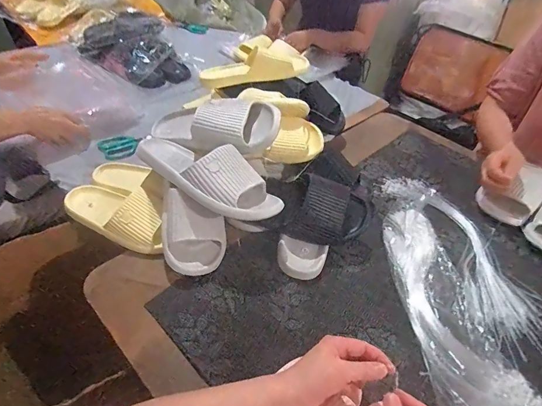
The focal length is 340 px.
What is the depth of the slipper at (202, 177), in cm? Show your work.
Edge pixels: (151, 137), (266, 219)
Actual size across the view: about 23.8 cm
Apparent size = sqrt((266 - 151)^2 + (219 - 137)^2) = 141 px
Distance from the camera = focal length * actual size / apparent size = 340 * 23.8 / 141 = 57.4 cm
